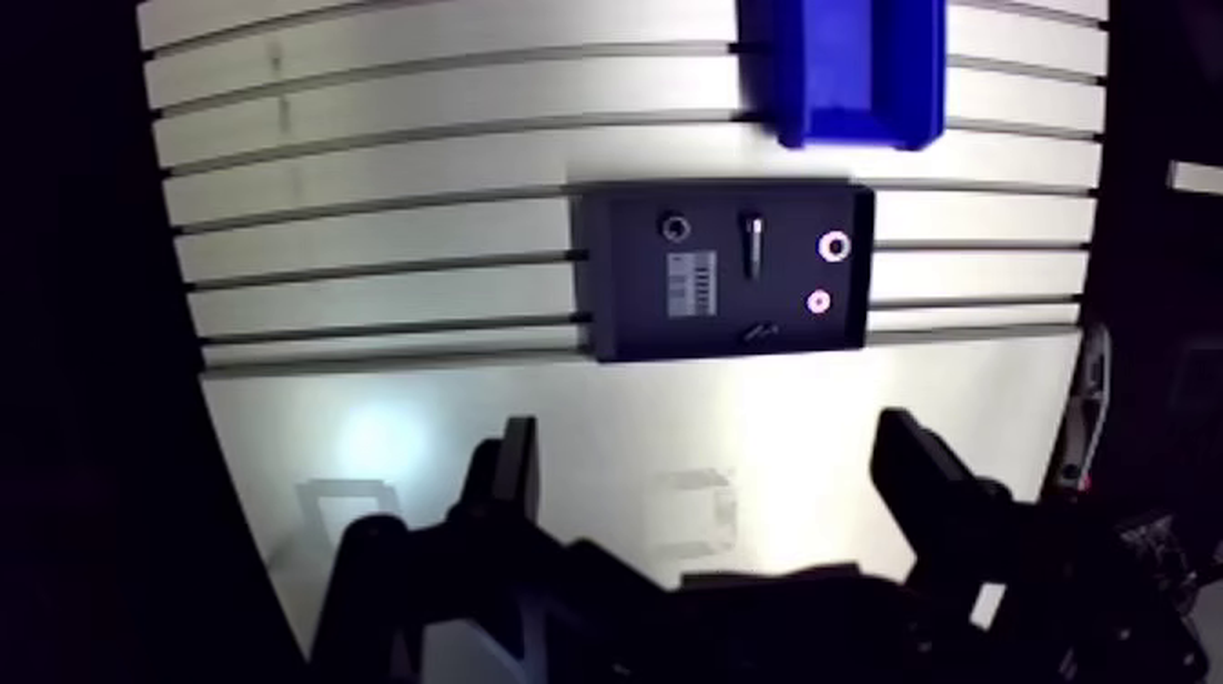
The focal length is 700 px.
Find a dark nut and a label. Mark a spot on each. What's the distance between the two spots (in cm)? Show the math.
Dark nut: at (677, 228), depth ~ 49.6 cm
Label: at (688, 288), depth ~ 51.9 cm
Difference across the image ~ 4.3 cm
Depth difference = 51.9 - 49.6 = 2.3 cm
Straight-line distance = sqrt(difference across the image**2 + depth difference**2) = sqrt(4.3**2 + 2.3**2) = 4.9 cm
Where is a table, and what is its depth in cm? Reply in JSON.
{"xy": [364, 219], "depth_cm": 50.3}
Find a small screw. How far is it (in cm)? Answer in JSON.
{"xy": [763, 333], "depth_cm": 53.0}
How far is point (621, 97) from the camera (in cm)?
46.8
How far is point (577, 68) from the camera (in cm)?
45.9
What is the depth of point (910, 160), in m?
0.483
